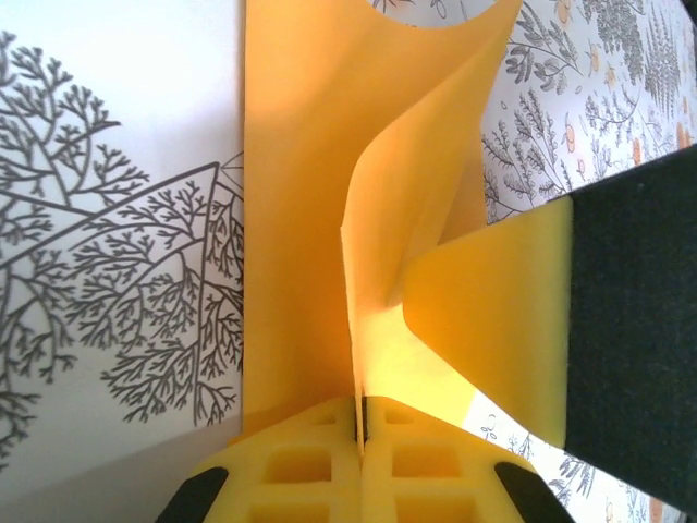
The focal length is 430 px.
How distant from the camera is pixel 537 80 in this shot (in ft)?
0.60

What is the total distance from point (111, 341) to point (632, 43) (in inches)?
14.66

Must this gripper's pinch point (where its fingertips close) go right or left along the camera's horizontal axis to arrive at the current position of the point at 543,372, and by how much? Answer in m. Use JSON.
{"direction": "right", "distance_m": 0.026}

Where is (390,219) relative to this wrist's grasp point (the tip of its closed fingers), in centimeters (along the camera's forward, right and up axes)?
(0.6, 0.7, 4.4)

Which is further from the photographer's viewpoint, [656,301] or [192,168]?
[192,168]

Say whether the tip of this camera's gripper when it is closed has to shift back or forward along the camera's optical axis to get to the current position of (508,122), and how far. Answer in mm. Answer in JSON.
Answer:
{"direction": "forward", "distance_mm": 70}

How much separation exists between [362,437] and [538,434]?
0.03 meters

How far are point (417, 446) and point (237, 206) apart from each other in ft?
0.18

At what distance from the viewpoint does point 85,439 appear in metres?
0.06

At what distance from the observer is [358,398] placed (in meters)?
0.08

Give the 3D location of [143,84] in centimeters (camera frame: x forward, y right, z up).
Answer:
(7.2, -3.6, 3.0)

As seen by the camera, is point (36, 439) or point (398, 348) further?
point (398, 348)

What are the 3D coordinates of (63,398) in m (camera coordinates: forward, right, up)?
(0.062, -0.043, -0.020)

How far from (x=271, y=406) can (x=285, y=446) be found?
17 millimetres

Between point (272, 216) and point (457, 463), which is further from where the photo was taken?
point (272, 216)

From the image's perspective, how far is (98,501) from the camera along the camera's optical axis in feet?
0.21

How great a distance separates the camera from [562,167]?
200 mm

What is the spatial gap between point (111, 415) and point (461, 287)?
0.06 metres

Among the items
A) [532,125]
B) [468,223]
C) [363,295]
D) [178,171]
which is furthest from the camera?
[532,125]

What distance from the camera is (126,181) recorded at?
6.9 cm

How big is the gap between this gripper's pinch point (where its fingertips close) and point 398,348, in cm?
2.1

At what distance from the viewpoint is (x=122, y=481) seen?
67mm

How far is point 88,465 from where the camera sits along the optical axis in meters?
0.06

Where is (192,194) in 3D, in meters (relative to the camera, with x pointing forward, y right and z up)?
(0.077, -0.029, 0.012)

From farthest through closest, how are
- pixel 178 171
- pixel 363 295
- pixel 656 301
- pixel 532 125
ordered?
pixel 532 125, pixel 363 295, pixel 178 171, pixel 656 301

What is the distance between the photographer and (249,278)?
3.30 inches

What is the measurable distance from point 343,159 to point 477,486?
69 millimetres
